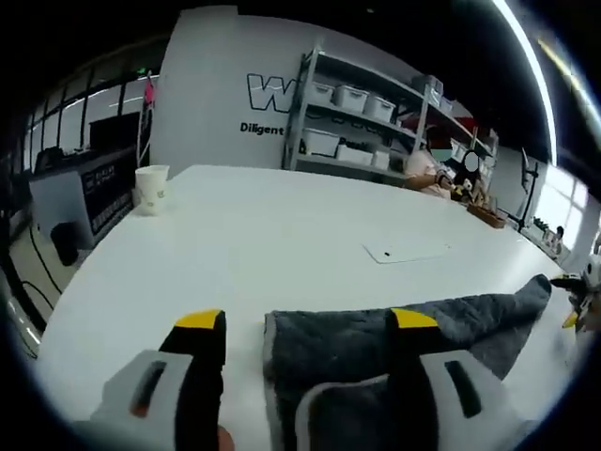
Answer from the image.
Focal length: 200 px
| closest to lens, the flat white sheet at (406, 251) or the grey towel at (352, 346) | the grey towel |
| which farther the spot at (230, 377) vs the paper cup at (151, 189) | the paper cup at (151, 189) |
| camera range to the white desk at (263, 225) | 349 millimeters |
